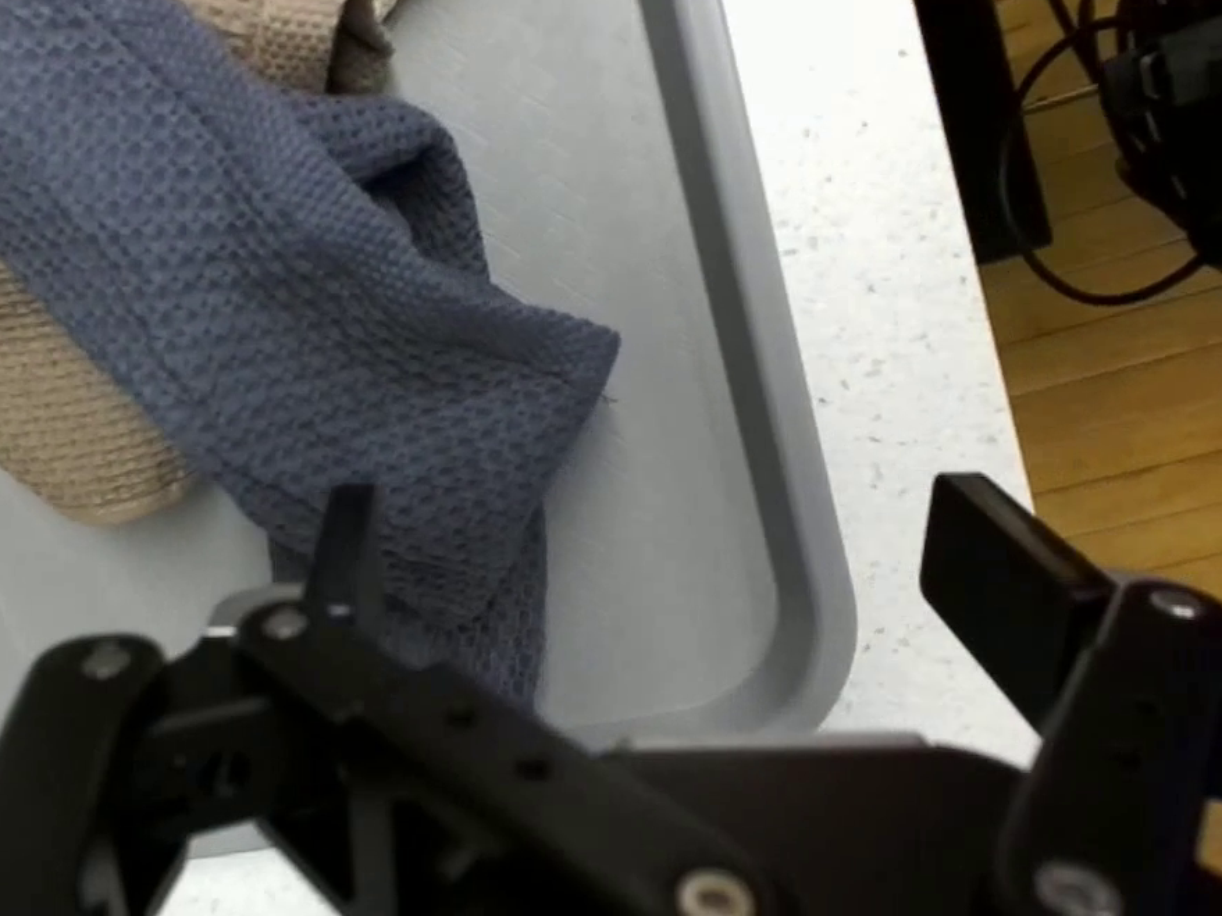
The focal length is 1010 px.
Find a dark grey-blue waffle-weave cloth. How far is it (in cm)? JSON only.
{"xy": [227, 218], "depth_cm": 22.3}
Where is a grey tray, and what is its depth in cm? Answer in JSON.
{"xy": [704, 598], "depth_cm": 31.9}
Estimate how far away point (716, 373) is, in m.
0.300
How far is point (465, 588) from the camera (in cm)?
27.7
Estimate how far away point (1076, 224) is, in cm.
104.1
